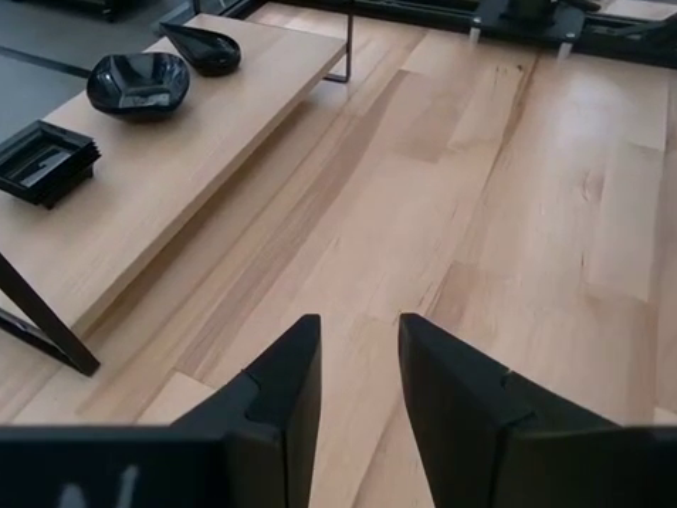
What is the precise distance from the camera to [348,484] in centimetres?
25.0

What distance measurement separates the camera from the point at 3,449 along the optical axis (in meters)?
0.033

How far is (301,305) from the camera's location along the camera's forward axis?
32.7cm

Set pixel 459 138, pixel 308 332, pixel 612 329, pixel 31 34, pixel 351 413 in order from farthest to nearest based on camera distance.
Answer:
1. pixel 31 34
2. pixel 459 138
3. pixel 612 329
4. pixel 351 413
5. pixel 308 332

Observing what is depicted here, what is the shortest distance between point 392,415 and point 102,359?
0.192 m

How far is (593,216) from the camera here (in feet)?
1.256

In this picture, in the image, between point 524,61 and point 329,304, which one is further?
point 524,61

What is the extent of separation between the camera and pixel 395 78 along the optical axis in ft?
1.734

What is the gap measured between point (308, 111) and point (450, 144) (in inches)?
5.95

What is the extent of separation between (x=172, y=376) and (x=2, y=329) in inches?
5.26

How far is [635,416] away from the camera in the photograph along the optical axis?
27.5cm

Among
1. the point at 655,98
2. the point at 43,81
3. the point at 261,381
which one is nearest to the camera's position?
the point at 261,381

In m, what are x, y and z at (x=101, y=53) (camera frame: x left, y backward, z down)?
(1.272, -2.408, -1.078)

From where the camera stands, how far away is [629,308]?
32.4 centimetres

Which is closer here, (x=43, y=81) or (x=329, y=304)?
(x=329, y=304)

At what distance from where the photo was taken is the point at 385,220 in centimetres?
38.1

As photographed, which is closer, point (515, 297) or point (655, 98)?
point (515, 297)

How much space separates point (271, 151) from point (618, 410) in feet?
1.126

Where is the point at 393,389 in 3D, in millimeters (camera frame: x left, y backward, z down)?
(-34, -286, 84)

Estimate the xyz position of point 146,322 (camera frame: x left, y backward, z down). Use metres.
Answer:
(0.135, -0.317, 0.048)

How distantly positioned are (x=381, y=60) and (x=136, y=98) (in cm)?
29.9

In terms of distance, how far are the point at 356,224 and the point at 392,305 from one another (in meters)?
0.083

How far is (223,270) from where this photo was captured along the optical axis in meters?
0.348
